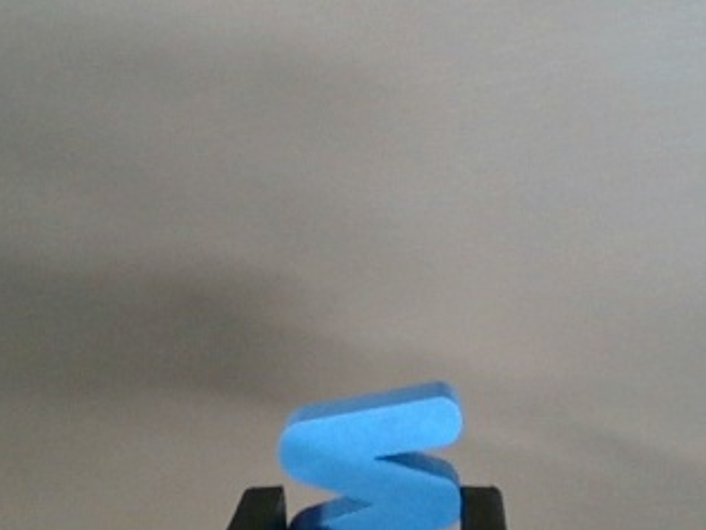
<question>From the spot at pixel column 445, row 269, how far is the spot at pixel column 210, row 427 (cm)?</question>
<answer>approx 7.9 cm</answer>
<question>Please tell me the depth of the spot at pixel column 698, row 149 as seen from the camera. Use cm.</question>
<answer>Roughly 22.6 cm from the viewpoint.</answer>
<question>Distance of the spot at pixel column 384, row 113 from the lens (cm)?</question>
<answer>22.8 cm.</answer>
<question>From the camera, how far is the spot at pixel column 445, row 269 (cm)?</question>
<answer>About 23.7 cm from the camera.</answer>
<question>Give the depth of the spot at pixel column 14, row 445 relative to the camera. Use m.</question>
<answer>Roughly 0.255 m from the viewpoint.</answer>
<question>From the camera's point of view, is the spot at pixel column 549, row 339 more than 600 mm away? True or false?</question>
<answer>False.</answer>
